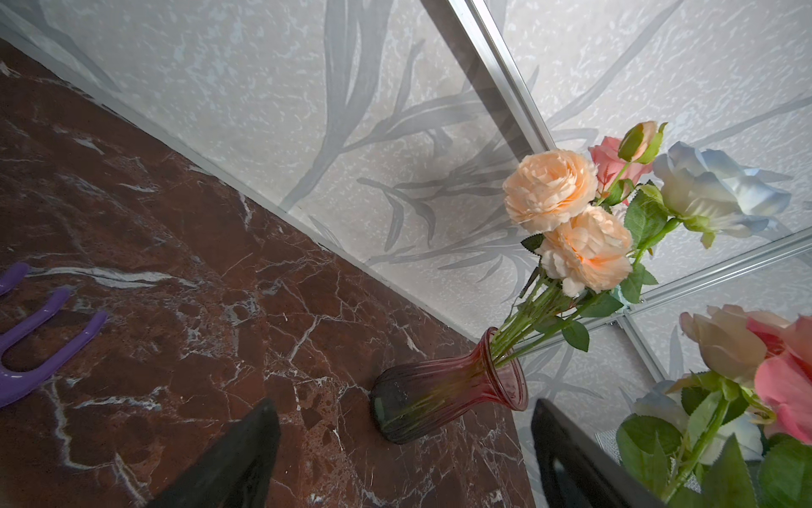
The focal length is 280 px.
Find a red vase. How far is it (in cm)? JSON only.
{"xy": [430, 396], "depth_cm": 39.9}
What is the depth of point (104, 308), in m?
0.264
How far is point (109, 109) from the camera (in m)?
0.351
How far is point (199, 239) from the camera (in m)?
0.361
